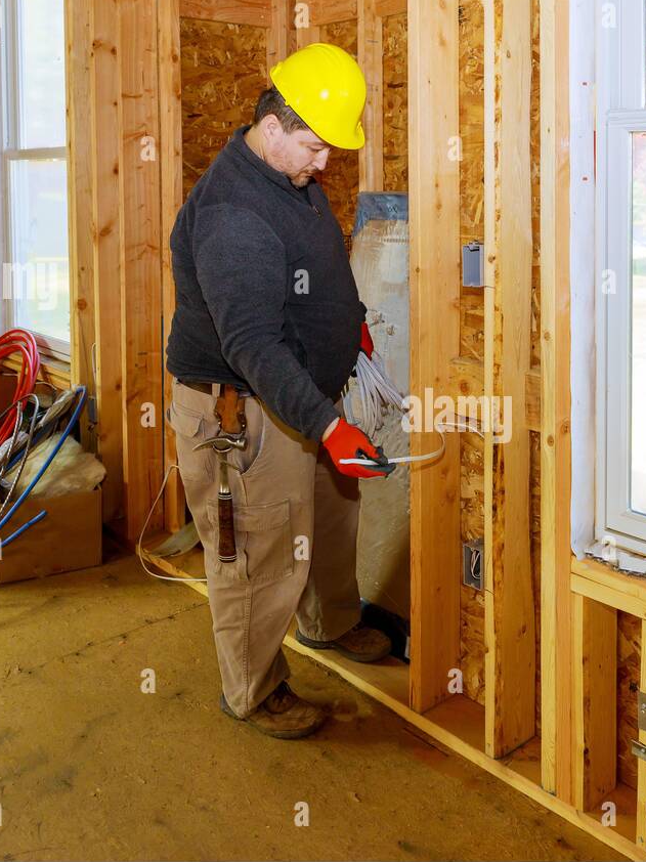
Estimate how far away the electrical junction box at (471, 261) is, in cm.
246.7
